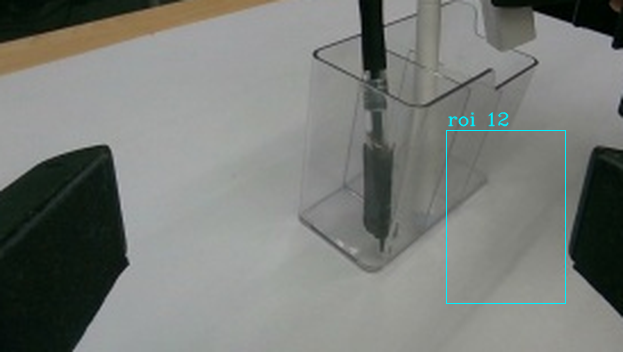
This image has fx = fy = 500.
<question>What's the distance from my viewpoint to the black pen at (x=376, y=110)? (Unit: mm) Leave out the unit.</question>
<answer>209</answer>
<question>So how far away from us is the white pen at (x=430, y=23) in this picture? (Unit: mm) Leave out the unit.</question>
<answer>269</answer>
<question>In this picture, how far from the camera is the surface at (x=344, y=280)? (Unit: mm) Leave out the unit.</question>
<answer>255</answer>
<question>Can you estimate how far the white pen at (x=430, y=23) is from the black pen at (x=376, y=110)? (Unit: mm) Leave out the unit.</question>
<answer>90</answer>
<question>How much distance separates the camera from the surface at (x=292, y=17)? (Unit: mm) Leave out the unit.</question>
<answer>521</answer>
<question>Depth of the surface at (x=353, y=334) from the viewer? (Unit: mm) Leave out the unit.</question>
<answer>230</answer>
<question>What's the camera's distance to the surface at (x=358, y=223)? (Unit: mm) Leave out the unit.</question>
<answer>251</answer>
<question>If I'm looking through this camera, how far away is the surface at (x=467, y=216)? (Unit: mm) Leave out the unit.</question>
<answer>300</answer>
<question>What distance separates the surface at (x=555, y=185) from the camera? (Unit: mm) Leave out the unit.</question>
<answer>332</answer>
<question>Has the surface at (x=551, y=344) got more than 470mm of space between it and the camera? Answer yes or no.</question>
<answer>No</answer>
